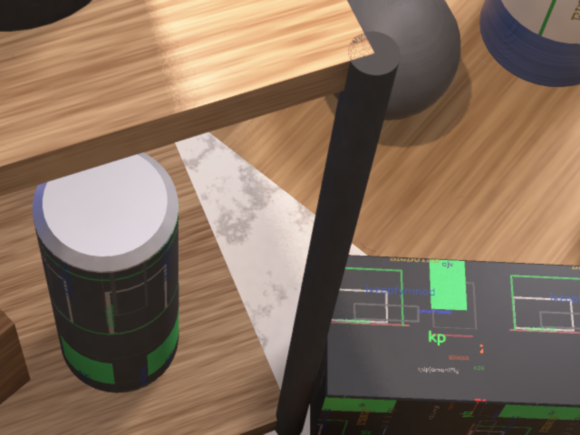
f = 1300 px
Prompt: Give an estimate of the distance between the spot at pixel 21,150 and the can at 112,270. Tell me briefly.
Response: About 0.157 m.

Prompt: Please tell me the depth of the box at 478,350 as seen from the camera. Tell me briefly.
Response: It's 0.537 m away.

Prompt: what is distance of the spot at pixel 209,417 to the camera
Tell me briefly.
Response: Roughly 0.577 m.

